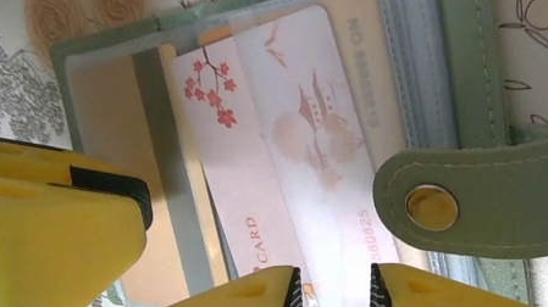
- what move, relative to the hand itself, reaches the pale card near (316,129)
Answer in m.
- 0.004 m left; 0.018 m up; 0.031 m forward
